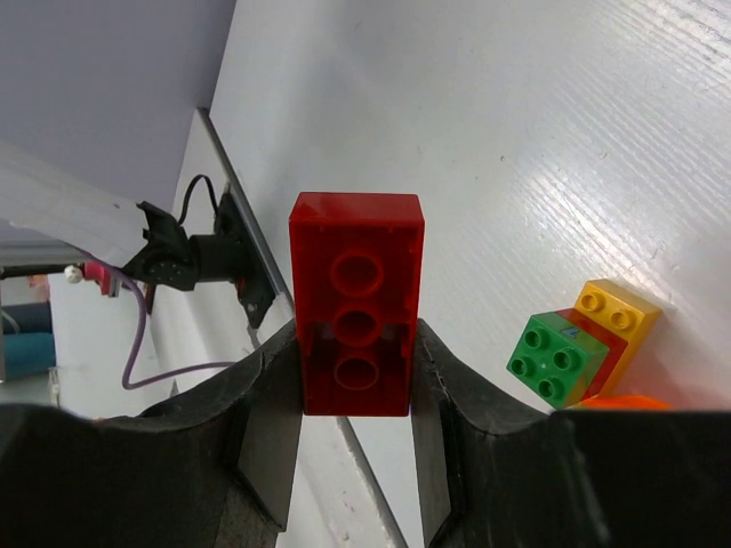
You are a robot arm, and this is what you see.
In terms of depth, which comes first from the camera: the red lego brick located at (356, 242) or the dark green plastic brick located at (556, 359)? Checking the red lego brick located at (356, 242) against the dark green plastic brick located at (556, 359), the one with less depth is the red lego brick.
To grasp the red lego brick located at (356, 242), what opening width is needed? The width across the red lego brick located at (356, 242) works out to 31 mm.
